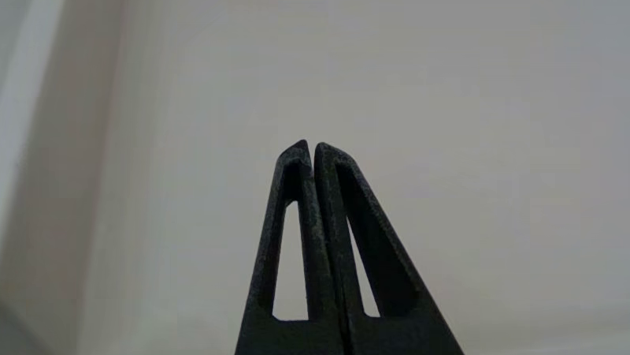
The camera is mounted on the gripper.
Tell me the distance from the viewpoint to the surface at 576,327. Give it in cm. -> 20.5 cm
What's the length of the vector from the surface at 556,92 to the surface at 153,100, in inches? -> 8.5 in
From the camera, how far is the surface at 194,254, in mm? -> 222 mm
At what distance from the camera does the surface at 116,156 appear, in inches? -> 9.9 in
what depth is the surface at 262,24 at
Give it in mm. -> 310 mm
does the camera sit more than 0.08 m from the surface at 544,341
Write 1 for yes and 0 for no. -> 1
